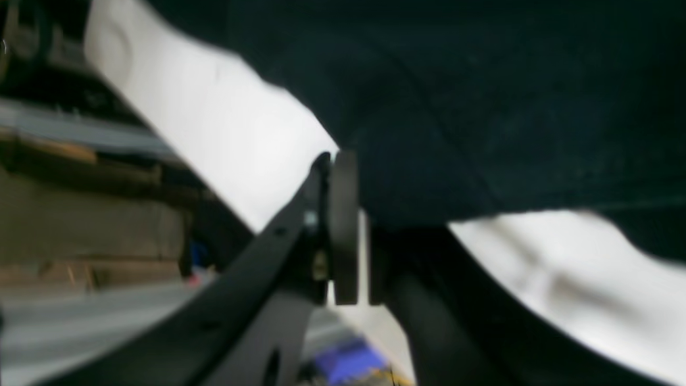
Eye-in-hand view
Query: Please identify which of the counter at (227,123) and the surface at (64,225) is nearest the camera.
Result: Should be the counter at (227,123).
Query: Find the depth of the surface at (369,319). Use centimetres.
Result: 20.7 centimetres from the camera.
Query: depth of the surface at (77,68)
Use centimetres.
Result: Depth: 113.0 centimetres.
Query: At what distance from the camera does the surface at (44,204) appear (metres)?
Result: Looks like 0.854 metres.
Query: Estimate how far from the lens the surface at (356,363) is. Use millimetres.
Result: About 383 millimetres from the camera.
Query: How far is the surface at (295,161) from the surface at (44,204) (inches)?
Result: It comes to 34.4 inches.
